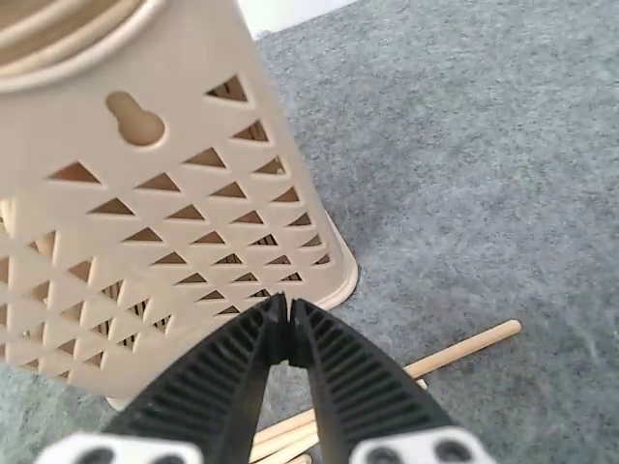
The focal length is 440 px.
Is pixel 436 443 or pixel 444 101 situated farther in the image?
pixel 444 101

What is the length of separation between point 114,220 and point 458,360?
0.142 meters

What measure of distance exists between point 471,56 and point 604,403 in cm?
21.0

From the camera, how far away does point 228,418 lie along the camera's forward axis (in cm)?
8.4

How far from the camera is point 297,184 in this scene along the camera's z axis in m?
0.160

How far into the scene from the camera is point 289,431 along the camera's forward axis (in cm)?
18.3

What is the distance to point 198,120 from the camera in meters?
0.125

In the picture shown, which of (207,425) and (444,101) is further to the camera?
(444,101)

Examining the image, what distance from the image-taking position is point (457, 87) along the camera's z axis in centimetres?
26.7

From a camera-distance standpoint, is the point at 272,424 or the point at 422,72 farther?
the point at 422,72

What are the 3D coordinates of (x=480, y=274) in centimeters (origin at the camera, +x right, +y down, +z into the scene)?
(7.8, 2.1, 19.7)

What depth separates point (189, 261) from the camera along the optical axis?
16.8 cm

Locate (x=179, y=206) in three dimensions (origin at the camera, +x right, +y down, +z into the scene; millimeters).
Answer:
(-42, -7, 146)

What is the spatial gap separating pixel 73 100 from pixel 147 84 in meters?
0.018

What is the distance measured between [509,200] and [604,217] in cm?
3.9

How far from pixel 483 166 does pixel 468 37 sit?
0.112 m

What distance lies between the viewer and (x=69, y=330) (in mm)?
171

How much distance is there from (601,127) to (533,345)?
121mm

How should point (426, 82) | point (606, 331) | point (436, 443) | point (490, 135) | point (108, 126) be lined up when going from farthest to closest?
point (426, 82), point (490, 135), point (606, 331), point (108, 126), point (436, 443)

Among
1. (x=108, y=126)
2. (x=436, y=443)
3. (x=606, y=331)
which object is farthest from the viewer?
(x=606, y=331)

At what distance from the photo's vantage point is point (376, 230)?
0.227 meters

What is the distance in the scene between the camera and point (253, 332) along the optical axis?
11.3 centimetres

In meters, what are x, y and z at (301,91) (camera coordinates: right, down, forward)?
(-0.003, -0.099, 0.319)
